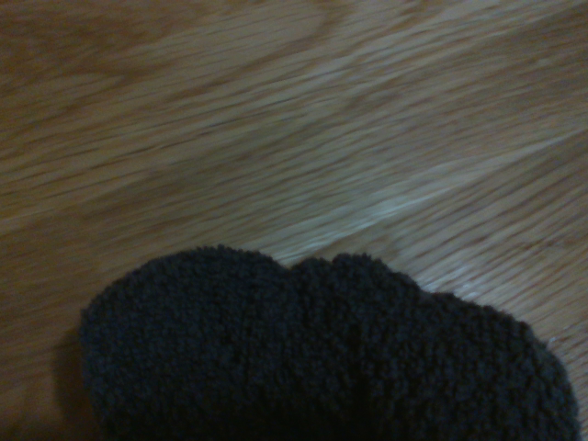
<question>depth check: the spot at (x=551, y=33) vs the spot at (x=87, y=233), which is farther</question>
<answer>the spot at (x=551, y=33)</answer>
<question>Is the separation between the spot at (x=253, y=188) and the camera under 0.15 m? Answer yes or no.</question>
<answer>no</answer>
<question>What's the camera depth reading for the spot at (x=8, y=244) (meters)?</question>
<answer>0.198 m</answer>
